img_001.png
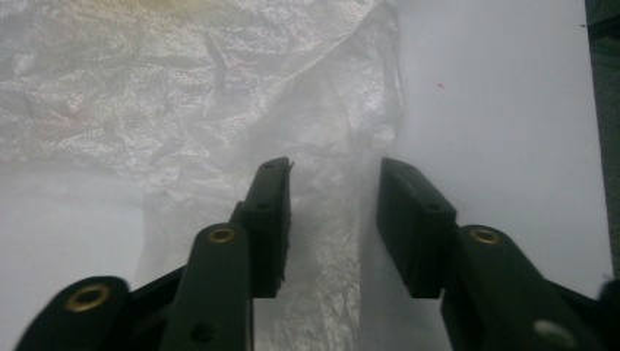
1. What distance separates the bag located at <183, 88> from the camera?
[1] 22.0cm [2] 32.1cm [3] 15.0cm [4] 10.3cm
3
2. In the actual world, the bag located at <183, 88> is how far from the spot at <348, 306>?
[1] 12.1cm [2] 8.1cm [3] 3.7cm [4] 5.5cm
1
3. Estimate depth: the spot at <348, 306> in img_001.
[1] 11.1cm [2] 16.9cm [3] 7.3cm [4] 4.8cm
1
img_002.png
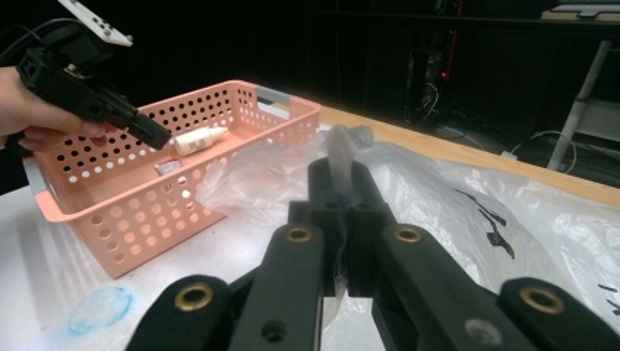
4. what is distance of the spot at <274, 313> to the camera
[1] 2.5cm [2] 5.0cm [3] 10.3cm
2
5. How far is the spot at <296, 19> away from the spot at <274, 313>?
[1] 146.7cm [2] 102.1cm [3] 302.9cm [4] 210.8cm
1
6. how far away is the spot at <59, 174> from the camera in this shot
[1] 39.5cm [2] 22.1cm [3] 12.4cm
1
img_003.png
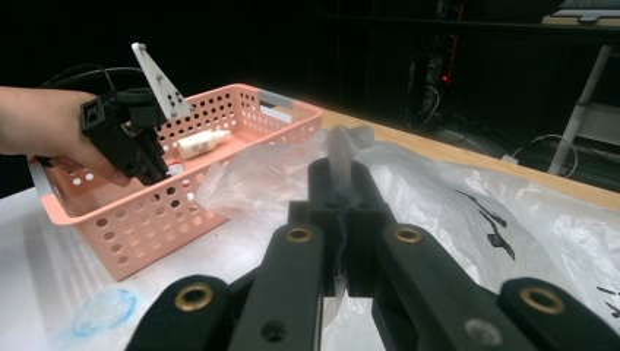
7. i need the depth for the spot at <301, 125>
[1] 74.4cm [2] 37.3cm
2
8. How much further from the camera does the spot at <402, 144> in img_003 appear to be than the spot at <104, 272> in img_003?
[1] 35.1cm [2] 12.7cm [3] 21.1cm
3
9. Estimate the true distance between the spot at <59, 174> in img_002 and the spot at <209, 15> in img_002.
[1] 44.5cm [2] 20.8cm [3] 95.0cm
3
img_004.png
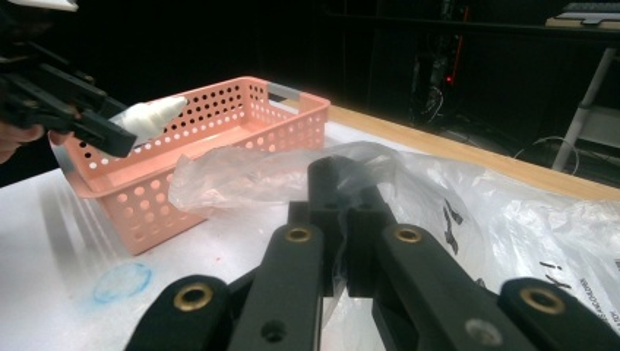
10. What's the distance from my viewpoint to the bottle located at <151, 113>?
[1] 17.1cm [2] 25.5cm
2
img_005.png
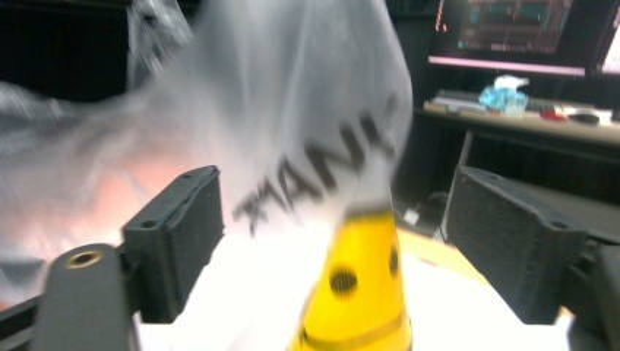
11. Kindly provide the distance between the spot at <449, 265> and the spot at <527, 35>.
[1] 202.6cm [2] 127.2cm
2
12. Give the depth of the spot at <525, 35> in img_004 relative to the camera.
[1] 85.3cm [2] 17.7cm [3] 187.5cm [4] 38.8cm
1
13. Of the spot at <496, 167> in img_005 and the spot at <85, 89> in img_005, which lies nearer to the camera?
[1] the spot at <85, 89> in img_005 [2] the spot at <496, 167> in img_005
1
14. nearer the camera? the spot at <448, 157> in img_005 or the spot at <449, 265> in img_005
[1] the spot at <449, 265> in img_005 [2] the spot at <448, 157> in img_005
1
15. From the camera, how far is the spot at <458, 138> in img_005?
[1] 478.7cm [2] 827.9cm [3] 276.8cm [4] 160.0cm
4
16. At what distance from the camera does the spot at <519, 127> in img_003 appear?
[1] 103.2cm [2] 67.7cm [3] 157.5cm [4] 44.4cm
3
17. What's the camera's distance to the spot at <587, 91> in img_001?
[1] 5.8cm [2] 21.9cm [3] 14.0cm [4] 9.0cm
3
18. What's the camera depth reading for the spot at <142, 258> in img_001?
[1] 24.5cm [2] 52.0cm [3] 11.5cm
3
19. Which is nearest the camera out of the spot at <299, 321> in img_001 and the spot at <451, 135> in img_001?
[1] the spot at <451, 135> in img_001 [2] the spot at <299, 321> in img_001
2
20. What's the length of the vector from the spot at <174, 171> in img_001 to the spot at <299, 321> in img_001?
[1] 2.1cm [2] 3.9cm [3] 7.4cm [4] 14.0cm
3
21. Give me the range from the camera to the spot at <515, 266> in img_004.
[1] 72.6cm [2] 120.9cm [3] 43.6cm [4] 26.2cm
4
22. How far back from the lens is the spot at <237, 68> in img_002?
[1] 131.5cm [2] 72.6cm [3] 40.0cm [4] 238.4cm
1
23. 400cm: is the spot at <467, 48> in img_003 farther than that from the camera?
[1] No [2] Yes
1
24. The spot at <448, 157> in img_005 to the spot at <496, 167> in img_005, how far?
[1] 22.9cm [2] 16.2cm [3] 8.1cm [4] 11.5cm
1
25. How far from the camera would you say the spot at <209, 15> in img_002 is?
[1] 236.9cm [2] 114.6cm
2
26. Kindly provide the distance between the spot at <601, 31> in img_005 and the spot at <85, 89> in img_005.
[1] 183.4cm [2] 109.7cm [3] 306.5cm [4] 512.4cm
1
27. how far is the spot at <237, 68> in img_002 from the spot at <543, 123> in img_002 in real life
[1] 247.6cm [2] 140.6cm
2
